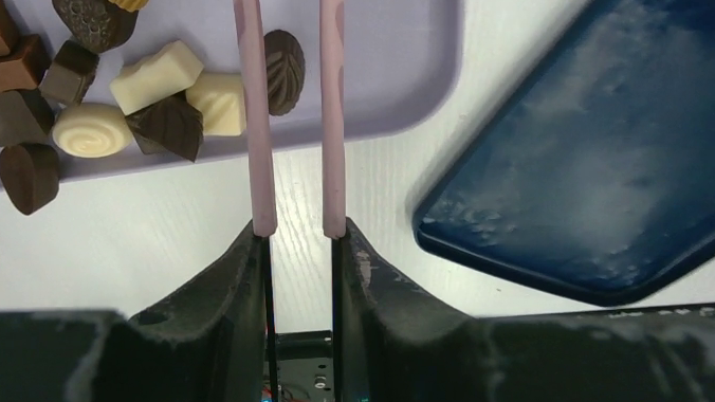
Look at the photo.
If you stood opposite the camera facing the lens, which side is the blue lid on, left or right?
Left
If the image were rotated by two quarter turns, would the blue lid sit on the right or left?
Left
